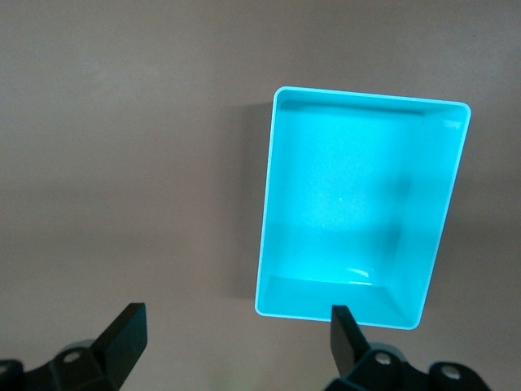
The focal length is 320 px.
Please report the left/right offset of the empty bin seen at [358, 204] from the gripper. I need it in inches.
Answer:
From here, 6.2 inches to the right.
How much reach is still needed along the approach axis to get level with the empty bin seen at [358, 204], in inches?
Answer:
About 12.3 inches, forward only.
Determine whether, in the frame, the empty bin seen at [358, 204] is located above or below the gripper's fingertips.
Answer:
In the frame, the empty bin seen at [358, 204] is above the gripper's fingertips.
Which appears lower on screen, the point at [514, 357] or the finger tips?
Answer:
The point at [514, 357] is lower in the frame.
